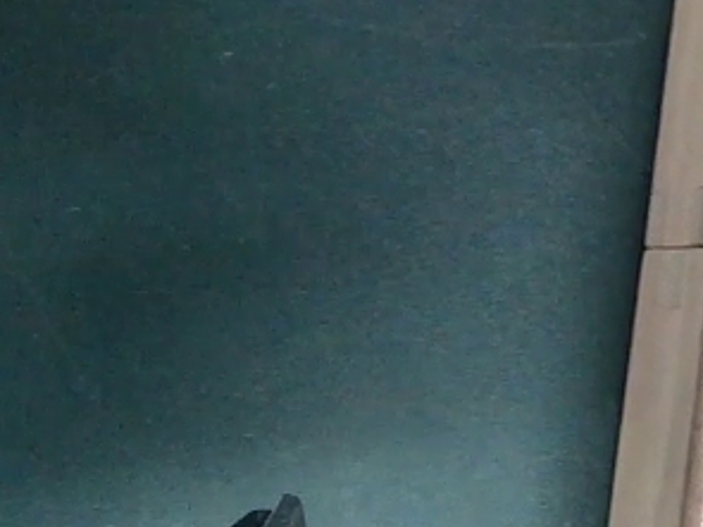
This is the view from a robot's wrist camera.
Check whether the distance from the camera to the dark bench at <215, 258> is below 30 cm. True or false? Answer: True.
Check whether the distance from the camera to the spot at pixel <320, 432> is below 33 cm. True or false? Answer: True.
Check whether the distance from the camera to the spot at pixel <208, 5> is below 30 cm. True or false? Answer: True.
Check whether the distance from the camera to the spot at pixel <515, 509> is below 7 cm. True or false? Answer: False.
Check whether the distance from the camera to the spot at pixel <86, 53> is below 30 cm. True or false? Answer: True.
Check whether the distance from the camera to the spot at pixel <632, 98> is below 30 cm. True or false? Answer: True.
